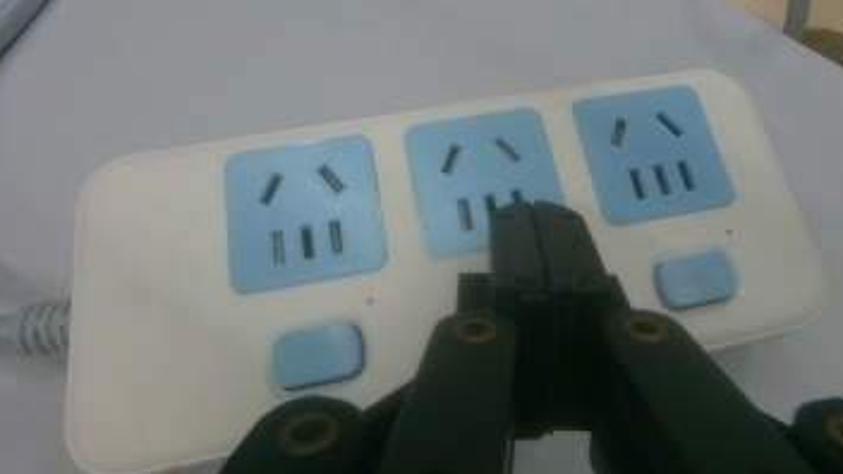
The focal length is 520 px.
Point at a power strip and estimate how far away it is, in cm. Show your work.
Location: (276, 247)
Edges: (73, 328), (781, 178)
Apparent span = √((781 − 73)² + (328 − 178)²) = 724 px
Physical span ≈ 16.2 cm
Depth = focal length × physical span / apparent span = 520 × 16.2 / 724 = 11.6 cm
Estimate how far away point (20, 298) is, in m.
0.136
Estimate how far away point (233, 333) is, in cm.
10.8
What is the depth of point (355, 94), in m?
0.163
